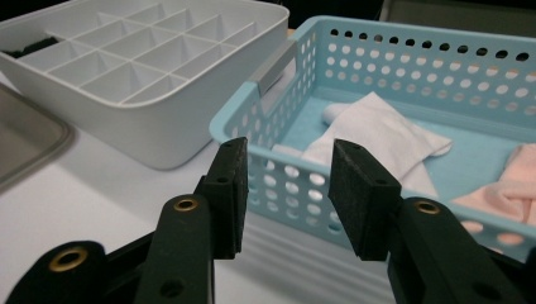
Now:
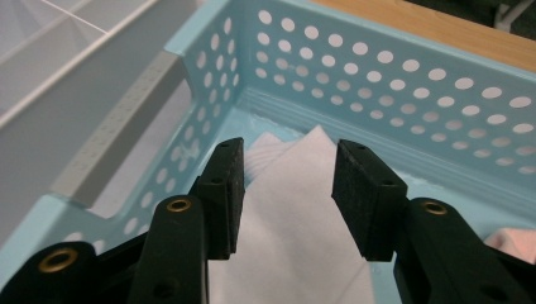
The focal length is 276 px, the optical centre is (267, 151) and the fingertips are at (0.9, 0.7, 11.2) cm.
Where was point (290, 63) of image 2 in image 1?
[349, 62]
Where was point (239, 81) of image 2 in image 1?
[315, 80]
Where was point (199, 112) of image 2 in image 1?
[298, 83]
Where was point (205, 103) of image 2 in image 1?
[301, 79]
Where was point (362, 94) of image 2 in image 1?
[399, 73]
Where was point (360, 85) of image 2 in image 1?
[397, 67]
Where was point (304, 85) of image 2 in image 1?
[358, 76]
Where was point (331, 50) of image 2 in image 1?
[376, 46]
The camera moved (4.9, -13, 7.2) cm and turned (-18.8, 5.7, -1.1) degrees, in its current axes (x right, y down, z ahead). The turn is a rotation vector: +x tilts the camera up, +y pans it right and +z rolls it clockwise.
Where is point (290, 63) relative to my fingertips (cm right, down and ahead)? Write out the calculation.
Match in image 1: (349, 62)
Lens distortion: small
Without the rotation = (349, 62) rotated by (18.8, -5.7, 1.1) degrees = (335, -48)
Disparity in y = -48 - 63 = -111 px
Pixels from centre = -48 - 151 = -199 px
Depth = (focal length * move down - pixels from centre * move ahead) / disparity = (276 * (-13) - (-199) * 7.2) / (-111) = (-3588 - (-1432.8)) / (-111) = -2155.2 / (-111) = 19.4 cm
Right of the camera = (x - centre x) * depth / focal length = (290 - 267) * 19.4 / 276 = 1.6 cm
Down from the camera = (y - centre y) * depth / focal length = (63 - 151) * 19.4 / 276 = -6.2 cm
From the fingertips = (right, down, depth) - fingertips = (1.6, -6.2, 19.4) - (0.9, 0.7, 11.2) = (0.7, -6.9, 8.2) cm
Would the fingertips close on that exact spot? no
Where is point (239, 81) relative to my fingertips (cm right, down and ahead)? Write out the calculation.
Match in image 1: (315, 80)
Lens distortion: small
Without the rotation = (315, 80) rotated by (18.8, -5.7, 1.1) degrees = (295, -27)
Disparity in y = -27 - 81 = -108 px
Pixels from centre = -27 - 151 = -178 px
Depth = (focal length * move down - pixels from centre * move ahead) / disparity = (276 * (-13) - (-178) * 7.2) / (-108) = (-3588 - (-1281.6)) / (-108) = -2306.4 / (-108) = 21.4 cm
Right of the camera = (x - centre x) * depth / focal length = (239 - 267) * 21.4 / 276 = -2.2 cm
Down from the camera = (y - centre y) * depth / focal length = (81 - 151) * 21.4 / 276 = -5.4 cm
From the fingertips = (right, down, depth) - fingertips = (-2.2, -5.4, 21.4) - (0.9, 0.7, 11.2) = (-3.1, -6.1, 10.2) cm
Would the fingertips close on that exact spot? no
